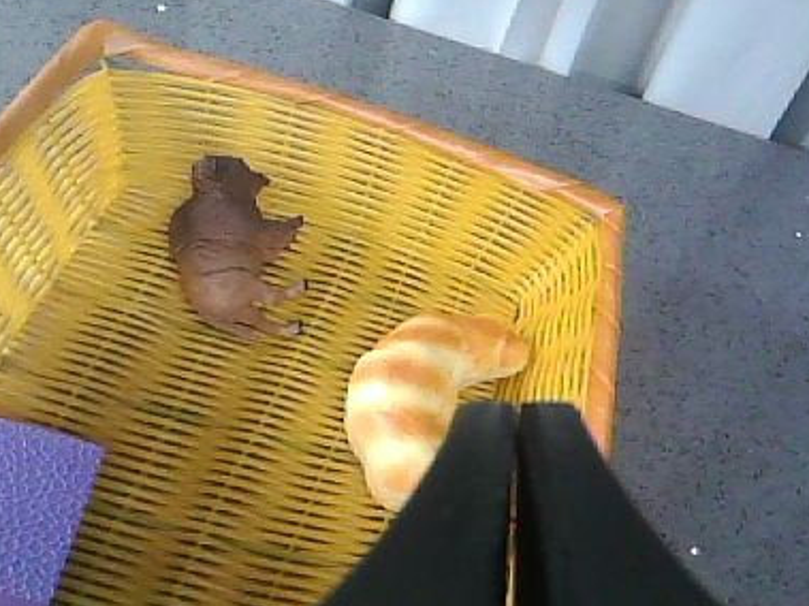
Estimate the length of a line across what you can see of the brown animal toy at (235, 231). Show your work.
Actual size ≈ 8.9 cm
Endpoints: (231, 157), (242, 336)
Apparent size = √((242 − 231)² + (336 − 157)²) = 179 px
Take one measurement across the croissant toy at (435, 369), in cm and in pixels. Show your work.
Actual size ≈ 9.0 cm
Endpoints: (359, 457), (481, 317)
Apparent size = √((481 − 359)² + (457 − 317)²) = 186 px
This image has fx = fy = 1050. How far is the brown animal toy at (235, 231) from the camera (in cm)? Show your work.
Depth = focal length × actual size / apparent size = 1050 × 8.9 / 179 = 52.2 cm
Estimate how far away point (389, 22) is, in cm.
71.2
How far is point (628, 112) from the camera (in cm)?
71.9
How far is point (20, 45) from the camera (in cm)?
59.6
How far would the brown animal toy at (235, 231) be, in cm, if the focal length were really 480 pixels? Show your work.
Depth = focal length × actual size / apparent size = 480 × 8.9 / 179 = 23.9 cm
